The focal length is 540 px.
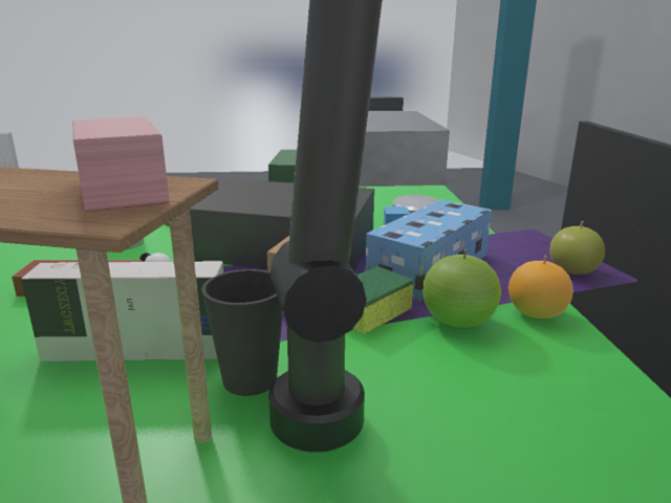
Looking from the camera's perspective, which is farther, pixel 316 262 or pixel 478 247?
pixel 478 247

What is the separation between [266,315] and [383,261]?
25.5cm

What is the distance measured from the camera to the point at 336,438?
41.9 cm

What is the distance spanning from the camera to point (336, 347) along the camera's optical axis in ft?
1.350

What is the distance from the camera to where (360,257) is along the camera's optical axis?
0.780 m

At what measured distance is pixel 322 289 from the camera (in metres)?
0.376

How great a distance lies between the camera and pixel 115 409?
30.8 cm

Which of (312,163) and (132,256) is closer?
(312,163)

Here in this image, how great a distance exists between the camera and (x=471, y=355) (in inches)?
21.82

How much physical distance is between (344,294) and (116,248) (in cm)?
16.7

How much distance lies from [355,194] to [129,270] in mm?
265

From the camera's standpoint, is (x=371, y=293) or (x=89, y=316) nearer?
(x=89, y=316)

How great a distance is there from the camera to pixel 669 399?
48.8 centimetres

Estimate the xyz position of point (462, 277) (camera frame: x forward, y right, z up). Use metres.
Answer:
(0.568, 0.133, -0.027)

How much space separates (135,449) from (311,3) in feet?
0.953

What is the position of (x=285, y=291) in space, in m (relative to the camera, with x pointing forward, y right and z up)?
(0.373, -0.034, -0.028)

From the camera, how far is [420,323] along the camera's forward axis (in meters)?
0.616
